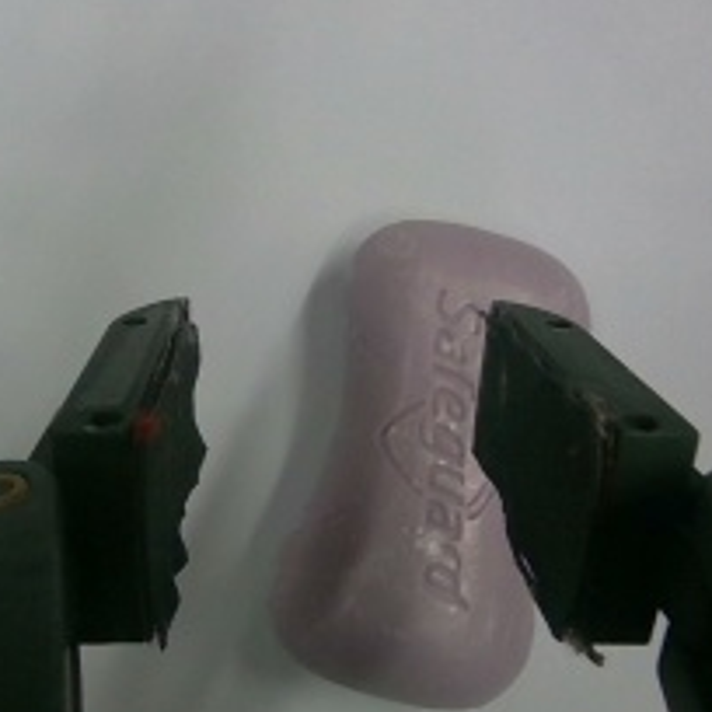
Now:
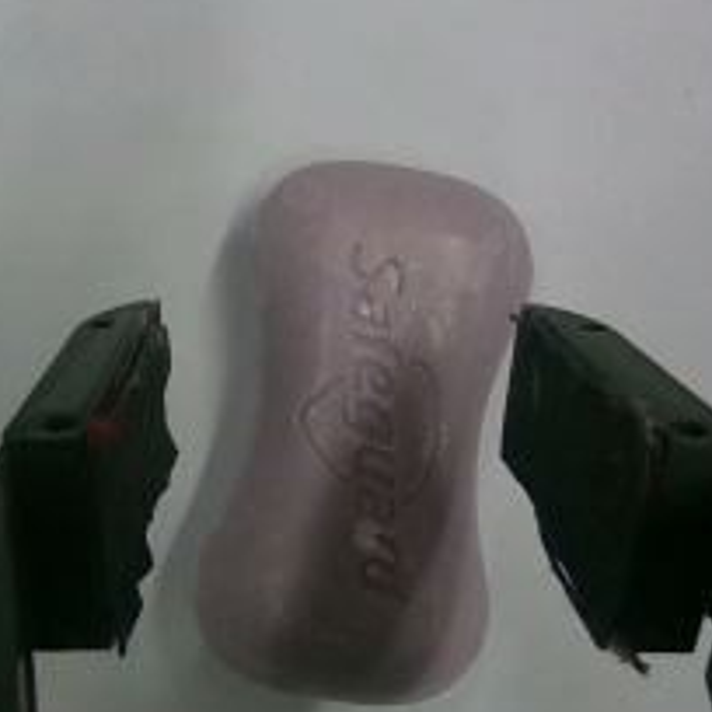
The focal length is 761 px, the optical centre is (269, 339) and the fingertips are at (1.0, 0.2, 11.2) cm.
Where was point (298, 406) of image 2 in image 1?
[380, 425]
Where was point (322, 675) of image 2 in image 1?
[383, 673]
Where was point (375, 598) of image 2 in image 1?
[437, 603]
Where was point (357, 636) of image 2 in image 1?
[419, 638]
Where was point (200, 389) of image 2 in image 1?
[286, 407]
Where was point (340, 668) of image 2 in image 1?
[400, 667]
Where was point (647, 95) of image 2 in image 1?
[699, 189]
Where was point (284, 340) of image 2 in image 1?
[370, 367]
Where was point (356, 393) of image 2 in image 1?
[433, 418]
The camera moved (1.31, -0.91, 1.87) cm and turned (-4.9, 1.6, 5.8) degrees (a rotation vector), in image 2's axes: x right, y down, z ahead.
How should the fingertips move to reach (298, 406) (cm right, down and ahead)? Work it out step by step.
In image 1: (380, 425)
Lens distortion: small
Corrected for the turn = (380, 425) rotated by (4.9, -1.6, -5.8) degrees = (363, 349)
Shift in x = 363 − 298 = 65 px
Pixels from centre = 363 − 269 = 94 px
Depth = (focal length × move right − pixels from centre × move ahead) ÷ shift = (761 × 1.31 − 94 × 1.87) ÷ 65 = (996.91 − 175.78) ÷ 65 = 821.13 ÷ 65 = 12.6 cm
Right of the camera = (x − centre x) × depth ÷ focal length = (298 − 269) × 12.6 ÷ 761 = 0.5 cm
Down from the camera = (y − centre y) × depth ÷ focal length = (406 − 339) × 12.6 ÷ 761 = 1.1 cm
From the fingertips = (right, down, depth) − fingertips = (0.5, 1.1, 12.6) − (1.0, 0.2, 11.2) = (-0.5, 0.9, 1.4) cm
Between the fingers? maybe
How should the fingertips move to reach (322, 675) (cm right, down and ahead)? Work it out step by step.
In image 1: (383, 673)
Lens distortion: small
Corrected for the turn = (383, 673) rotated by (4.9, -1.6, -5.8) degrees = (387, 585)
Shift in y = 585 − 675 = -90 px
Pixels from centre = 585 − 339 = 246 px
Depth = (focal length × move down − pixels from centre × move ahead) ÷ shift = (761 × (-0.91) − 246 × 1.87) ÷ (-90) = (-692.51 − 460.02) ÷ (-90) = -1152.53 ÷ (-90) = 12.8 cm
Right of the camera = (x − centre x) × depth ÷ focal length = (322 − 269) × 12.8 ÷ 761 = 0.9 cm
Down from the camera = (y − centre y) × depth ÷ focal length = (675 − 339) × 12.8 ÷ 761 = 5.7 cm
From the fingertips = (right, down, depth) − fingertips = (0.9, 5.7, 12.8) − (1.0, 0.2, 11.2) = (-0.1, 5.5, 1.6) cm
Between the fingers? no
